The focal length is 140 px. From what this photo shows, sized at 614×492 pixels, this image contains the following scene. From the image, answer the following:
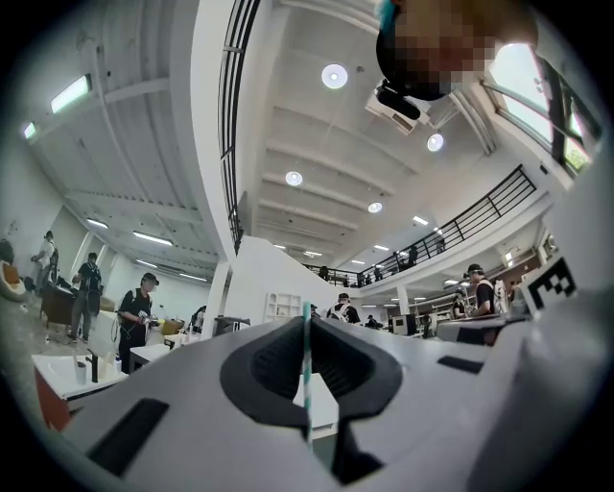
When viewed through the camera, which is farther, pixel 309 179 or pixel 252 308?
pixel 309 179

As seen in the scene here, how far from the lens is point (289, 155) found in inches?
207.45

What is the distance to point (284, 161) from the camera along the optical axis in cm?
554.3

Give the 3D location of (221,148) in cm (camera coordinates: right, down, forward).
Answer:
(-144.8, -164.4, 198.8)

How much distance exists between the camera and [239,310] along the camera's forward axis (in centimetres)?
383.5

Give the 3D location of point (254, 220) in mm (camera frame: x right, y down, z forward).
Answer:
(-2708, -1294, 7303)

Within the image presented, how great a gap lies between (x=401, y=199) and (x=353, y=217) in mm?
2908

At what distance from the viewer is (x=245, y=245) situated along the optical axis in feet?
16.074

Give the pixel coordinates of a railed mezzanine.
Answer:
(480, 209)

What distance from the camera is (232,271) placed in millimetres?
4275

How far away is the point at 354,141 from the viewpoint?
4567 mm

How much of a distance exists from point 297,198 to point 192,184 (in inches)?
240.87

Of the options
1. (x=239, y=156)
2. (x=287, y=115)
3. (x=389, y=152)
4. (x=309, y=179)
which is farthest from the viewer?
(x=309, y=179)

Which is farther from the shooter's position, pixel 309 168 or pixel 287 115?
pixel 309 168

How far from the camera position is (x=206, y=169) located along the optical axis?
1413mm

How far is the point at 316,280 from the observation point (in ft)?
17.105

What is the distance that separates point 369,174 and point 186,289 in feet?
32.285

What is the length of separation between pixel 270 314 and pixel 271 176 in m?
5.590
